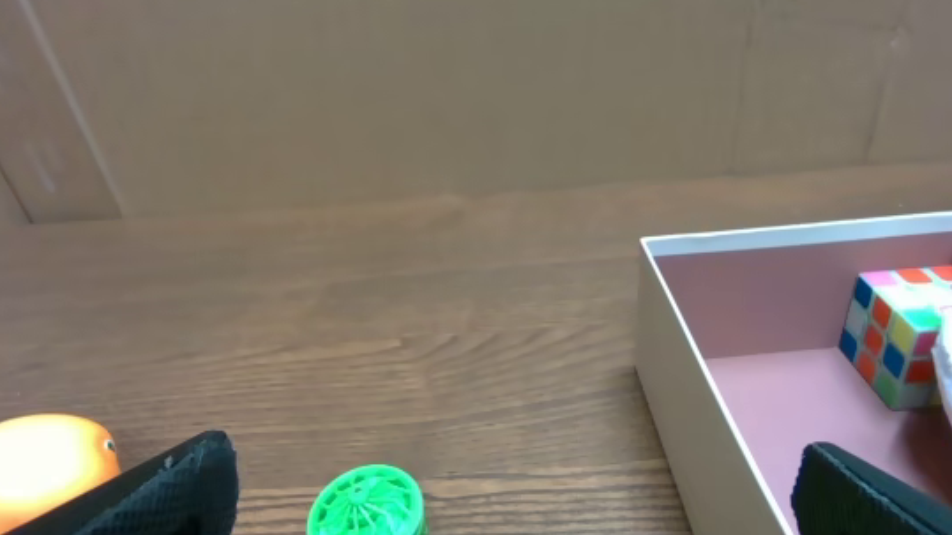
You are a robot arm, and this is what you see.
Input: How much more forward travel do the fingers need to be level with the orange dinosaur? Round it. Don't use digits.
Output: Eleven centimetres
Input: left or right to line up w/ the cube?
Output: Right
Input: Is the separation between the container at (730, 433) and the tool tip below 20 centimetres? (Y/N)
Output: Y
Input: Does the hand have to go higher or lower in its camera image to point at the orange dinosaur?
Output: Down
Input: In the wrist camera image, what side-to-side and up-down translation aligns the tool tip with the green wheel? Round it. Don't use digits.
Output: Left: seven centimetres, then down: fourteen centimetres
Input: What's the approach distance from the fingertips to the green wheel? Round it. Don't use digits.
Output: Ten centimetres
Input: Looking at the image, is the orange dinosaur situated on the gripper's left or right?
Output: Left
